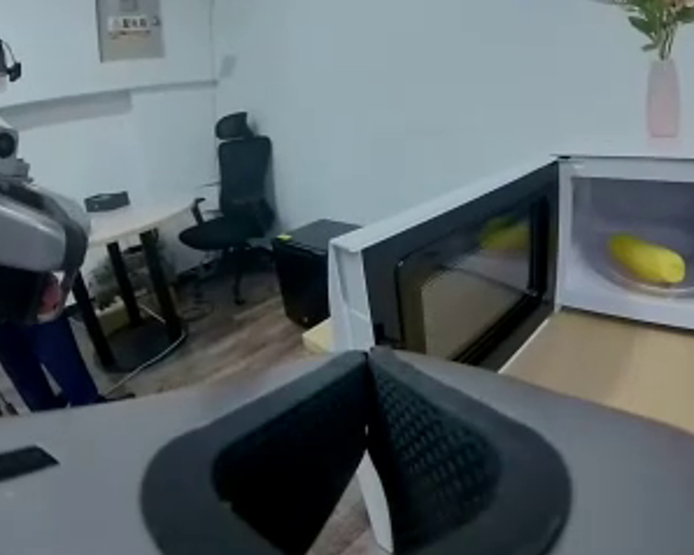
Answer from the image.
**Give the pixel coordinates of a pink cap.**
Not in frame.

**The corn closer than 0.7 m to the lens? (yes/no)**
Yes.

